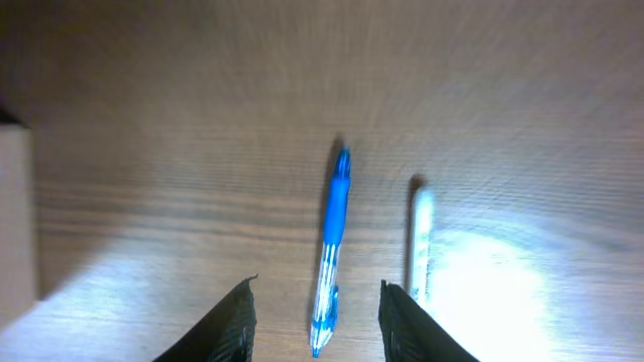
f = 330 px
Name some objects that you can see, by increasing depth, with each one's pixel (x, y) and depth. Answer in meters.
- white pen: [423, 203], 0.184 m
- blue pen: [325, 314], 0.218 m

